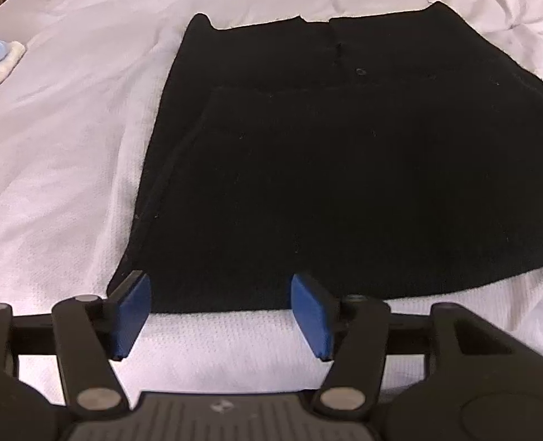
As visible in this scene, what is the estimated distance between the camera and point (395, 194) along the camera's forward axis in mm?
311

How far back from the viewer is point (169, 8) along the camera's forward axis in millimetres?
656

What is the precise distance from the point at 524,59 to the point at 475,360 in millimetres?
533

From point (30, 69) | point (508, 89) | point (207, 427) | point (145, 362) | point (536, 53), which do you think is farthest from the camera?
point (30, 69)

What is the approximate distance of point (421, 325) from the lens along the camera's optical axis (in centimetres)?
9.3

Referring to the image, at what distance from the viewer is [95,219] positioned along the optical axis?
1.089 ft

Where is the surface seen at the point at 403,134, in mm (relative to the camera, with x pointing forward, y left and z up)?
(352, -118, 74)

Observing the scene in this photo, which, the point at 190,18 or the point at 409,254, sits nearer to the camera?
the point at 409,254

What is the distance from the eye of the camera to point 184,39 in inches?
20.07

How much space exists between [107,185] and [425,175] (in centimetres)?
27.6

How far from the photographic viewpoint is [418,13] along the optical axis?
0.534 m

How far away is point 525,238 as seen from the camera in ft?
0.911

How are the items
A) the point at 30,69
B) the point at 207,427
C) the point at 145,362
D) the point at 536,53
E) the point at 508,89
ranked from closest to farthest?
the point at 207,427 < the point at 145,362 < the point at 508,89 < the point at 536,53 < the point at 30,69

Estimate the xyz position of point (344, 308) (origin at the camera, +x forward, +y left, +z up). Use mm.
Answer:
(107, -19, -23)

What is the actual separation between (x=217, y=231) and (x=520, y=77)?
0.374 m

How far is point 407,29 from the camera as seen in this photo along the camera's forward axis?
486 millimetres

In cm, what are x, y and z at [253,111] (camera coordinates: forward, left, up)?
(38.2, 1.7, 10.2)

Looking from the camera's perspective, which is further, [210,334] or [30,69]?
[30,69]

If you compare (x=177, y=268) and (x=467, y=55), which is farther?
(x=467, y=55)

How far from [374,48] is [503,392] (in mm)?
464

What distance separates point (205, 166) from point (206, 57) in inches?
7.96

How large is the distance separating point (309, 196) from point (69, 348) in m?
0.253

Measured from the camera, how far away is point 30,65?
58.7 centimetres
